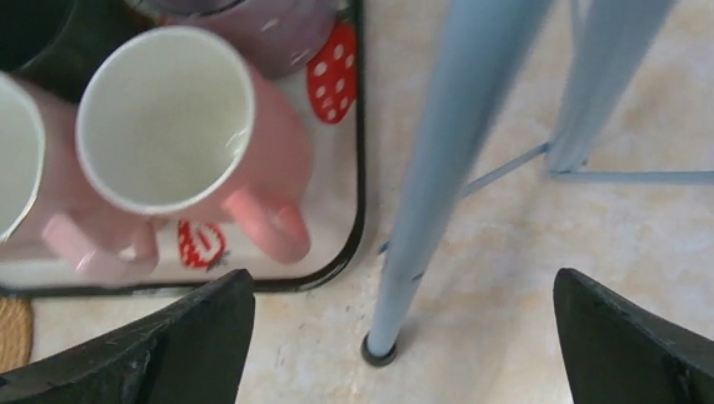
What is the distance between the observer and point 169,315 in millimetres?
108

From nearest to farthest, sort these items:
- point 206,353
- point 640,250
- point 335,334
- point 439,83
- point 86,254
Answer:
point 439,83
point 206,353
point 86,254
point 640,250
point 335,334

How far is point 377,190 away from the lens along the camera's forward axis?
31.9 centimetres

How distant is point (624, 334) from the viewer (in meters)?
0.095

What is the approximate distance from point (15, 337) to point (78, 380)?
34.1 cm

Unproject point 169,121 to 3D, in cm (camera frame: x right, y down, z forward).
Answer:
(-9.1, -3.9, 27.7)

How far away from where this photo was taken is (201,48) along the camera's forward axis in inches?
9.69

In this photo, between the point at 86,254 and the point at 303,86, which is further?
the point at 303,86

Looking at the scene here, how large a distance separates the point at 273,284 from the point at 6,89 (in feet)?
0.510

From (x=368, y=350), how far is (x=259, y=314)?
0.072 meters

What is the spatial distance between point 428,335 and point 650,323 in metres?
0.208

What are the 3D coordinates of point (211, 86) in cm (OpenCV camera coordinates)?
(-6.9, -5.6, 27.1)

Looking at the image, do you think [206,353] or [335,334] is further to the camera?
[335,334]

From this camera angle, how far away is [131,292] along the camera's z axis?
13.60 inches

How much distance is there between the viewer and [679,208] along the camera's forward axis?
0.273 meters

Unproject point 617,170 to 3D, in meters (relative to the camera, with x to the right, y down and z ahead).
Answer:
(0.144, -0.017, 0.285)

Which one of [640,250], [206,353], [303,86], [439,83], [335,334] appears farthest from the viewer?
[303,86]

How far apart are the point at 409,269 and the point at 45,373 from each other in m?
0.088

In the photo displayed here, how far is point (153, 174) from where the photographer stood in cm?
26.5

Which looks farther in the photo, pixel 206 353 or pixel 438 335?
pixel 438 335

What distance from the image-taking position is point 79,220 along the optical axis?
251 millimetres

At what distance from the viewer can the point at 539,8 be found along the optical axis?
2.49 inches

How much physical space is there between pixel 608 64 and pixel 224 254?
0.256 metres
